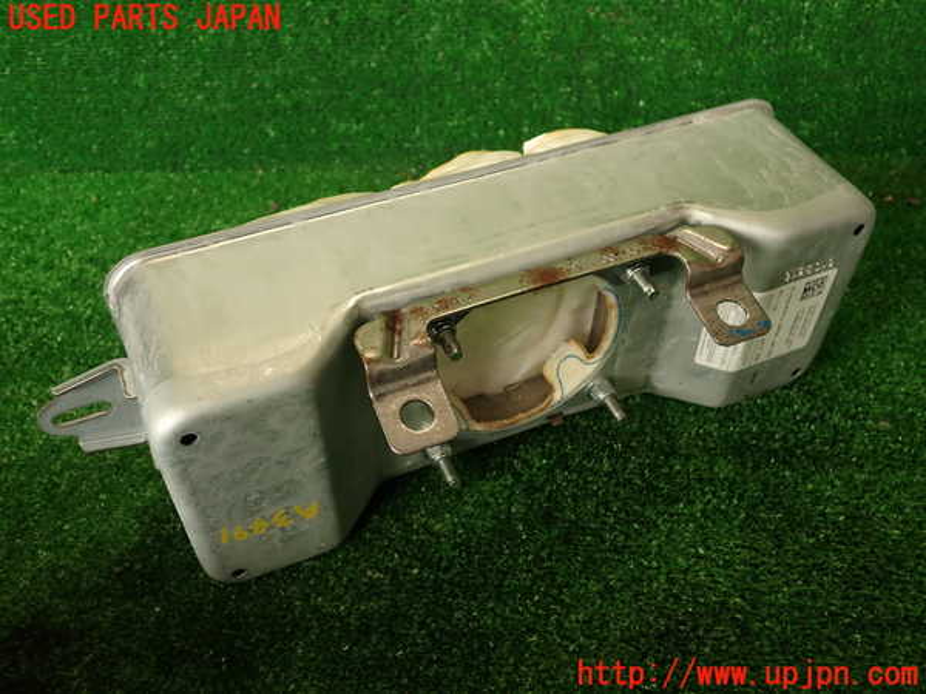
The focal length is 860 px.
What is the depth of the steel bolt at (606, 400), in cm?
43.2
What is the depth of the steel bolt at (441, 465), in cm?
42.0
